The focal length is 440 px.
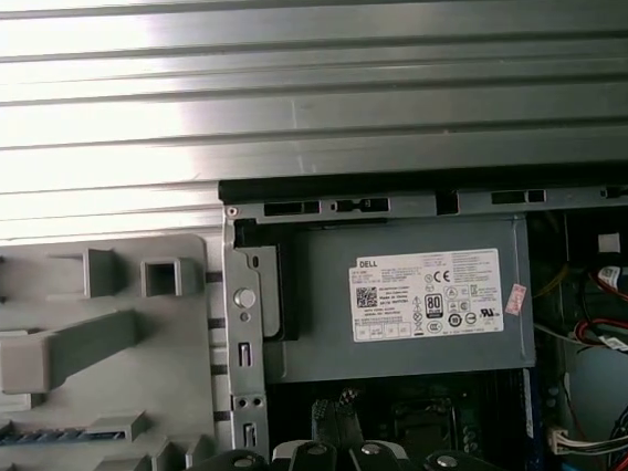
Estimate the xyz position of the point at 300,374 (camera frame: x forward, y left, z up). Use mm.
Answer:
(217, 7, -70)

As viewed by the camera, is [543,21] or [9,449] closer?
[9,449]

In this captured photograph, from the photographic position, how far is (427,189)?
0.702 feet

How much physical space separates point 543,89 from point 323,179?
289mm

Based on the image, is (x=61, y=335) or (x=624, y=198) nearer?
(x=624, y=198)

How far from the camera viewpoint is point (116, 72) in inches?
15.03

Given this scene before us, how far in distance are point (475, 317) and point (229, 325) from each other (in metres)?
0.124

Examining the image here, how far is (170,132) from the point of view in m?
0.380

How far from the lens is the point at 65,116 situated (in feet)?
1.240

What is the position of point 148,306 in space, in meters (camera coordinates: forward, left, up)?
(0.365, 0.140, -0.060)

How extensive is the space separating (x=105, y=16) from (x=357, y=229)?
323 mm

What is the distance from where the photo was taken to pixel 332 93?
0.387 meters

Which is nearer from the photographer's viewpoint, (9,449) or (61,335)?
(61,335)

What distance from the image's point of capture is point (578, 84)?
394mm

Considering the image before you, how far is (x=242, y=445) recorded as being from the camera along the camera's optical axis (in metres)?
0.201

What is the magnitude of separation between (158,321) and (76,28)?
0.874ft

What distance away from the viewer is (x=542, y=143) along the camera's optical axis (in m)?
0.390
